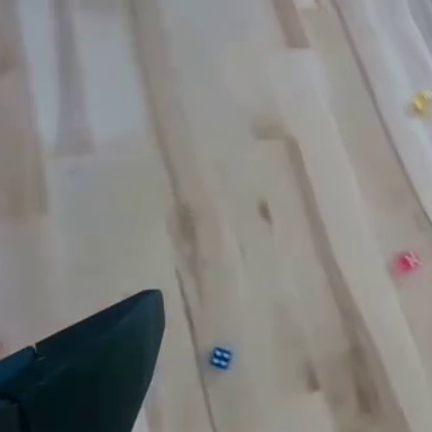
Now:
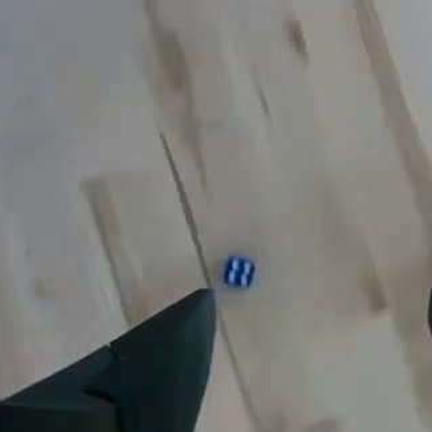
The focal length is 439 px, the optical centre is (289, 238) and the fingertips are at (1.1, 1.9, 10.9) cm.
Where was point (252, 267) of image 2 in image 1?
[229, 355]
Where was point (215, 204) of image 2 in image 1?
[207, 314]
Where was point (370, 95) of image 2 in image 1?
[310, 247]
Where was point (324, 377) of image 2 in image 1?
out of view
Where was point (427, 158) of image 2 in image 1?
[346, 287]
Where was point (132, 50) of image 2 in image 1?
[162, 216]
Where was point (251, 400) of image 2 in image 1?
out of view
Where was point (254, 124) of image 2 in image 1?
[235, 264]
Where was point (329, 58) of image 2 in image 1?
[284, 223]
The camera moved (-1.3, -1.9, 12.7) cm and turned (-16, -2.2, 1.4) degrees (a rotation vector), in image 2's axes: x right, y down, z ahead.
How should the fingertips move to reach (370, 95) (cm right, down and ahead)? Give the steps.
Same point in image 1: (310, 247)
Lens distortion: small
Corrected for the turn = (310, 247) rotated by (16, 2.2, -1.4) degrees = (327, 121)
Disparity in x = 327 − 370 = -43 px
Pixels from centre = 327 − 289 = 38 px
Depth = (focal length × move right − pixels from centre × move ahead) / disparity = (439 × (-1.3) − 38 × 12.7) / (-43) = (-570.7 − 482.6) / (-43) = -1053.3 / (-43) = 24.5 cm
Right of the camera = (x − centre x) × depth / focal length = (370 − 289) × 24.5 / 439 = 4.5 cm
Down from the camera = (y − centre y) × depth / focal length = (95 − 238) × 24.5 / 439 = -8.0 cm
Offset = (right, down, depth) − fingertips = (4.5, -8.0, 24.5) − (1.1, 1.9, 10.9) = (3.4, -9.9, 13.6) cm
Is that point where the fingertips would close? no
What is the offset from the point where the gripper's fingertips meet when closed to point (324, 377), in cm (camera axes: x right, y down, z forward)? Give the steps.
Same point in image 1: out of view, so can't triangulate
Estimated depth ≈ 22.9 cm
Right of the camera = (x − centre x) × depth / focal length = (324 − 289) × 22.9 / 439 = 1.8 cm
Down from the camera = (y − centre y) × depth / focal length = (377 − 238) × 22.9 / 439 = 7.3 cm
Offset = (right, down, depth) − fingertips = (1.8, 7.3, 22.9) − (1.1, 1.9, 10.9) = (0.7, 5.4, 12.0) cm
Is that point where the fingertips would close? no
